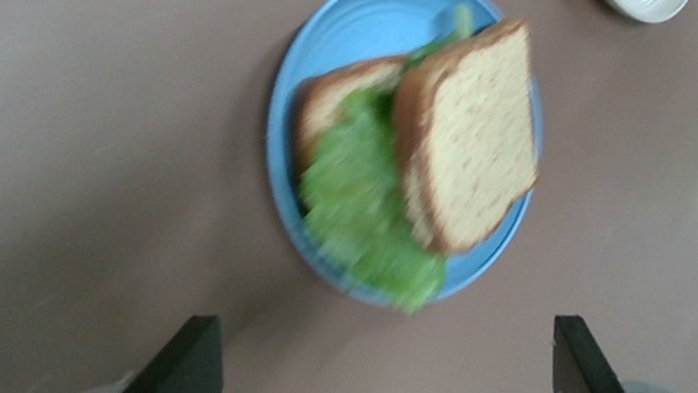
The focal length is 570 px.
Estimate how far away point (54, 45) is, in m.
0.252
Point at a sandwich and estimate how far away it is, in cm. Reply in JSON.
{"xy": [464, 137], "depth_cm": 30.0}
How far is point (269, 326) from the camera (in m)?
0.310
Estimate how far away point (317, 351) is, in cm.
32.8
